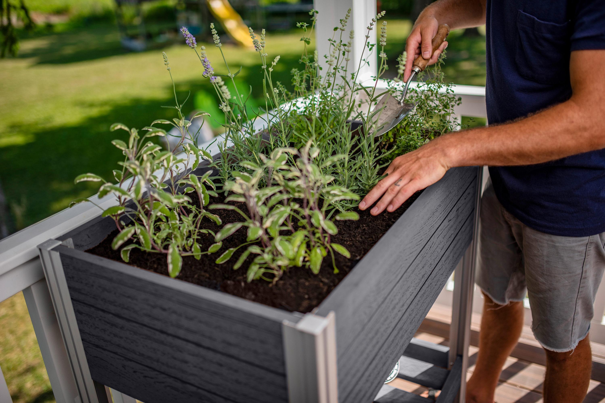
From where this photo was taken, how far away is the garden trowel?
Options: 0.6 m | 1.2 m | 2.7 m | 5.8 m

1.2 m

